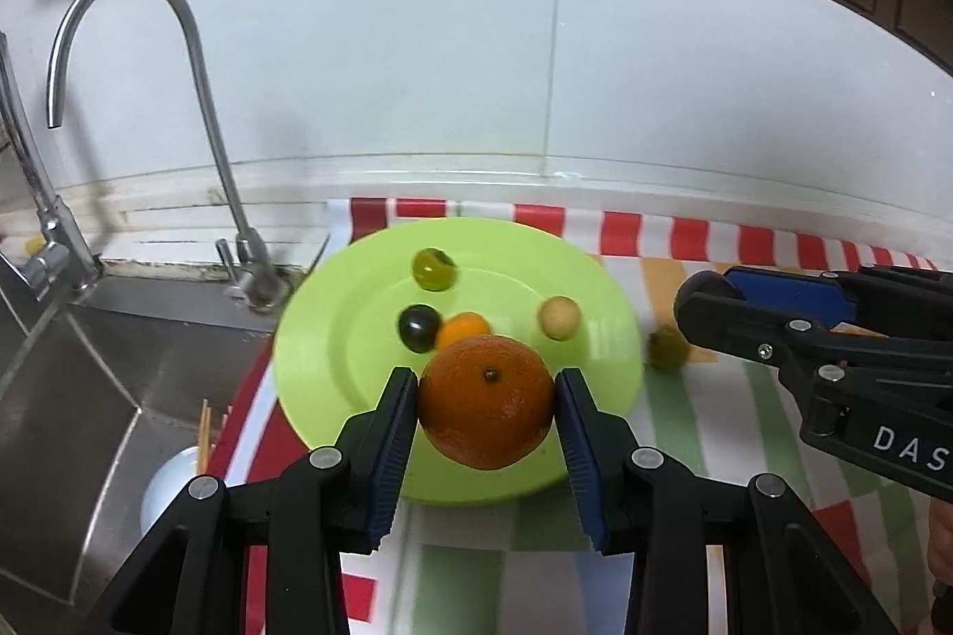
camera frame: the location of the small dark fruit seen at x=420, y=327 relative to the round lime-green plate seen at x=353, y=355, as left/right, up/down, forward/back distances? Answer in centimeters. right 4.3 centimeters / up 1.9 centimeters / back 0.6 centimeters
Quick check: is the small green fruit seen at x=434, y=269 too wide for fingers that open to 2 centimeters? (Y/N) Y
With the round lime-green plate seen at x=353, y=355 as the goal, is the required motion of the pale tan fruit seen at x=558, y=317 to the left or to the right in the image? left
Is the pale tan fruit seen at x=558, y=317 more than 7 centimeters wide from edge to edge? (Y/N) N
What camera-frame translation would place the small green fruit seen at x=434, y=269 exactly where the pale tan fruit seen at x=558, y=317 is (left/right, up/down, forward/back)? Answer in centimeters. right 7.7 centimeters / down 2.9 centimeters / back 2.9 centimeters
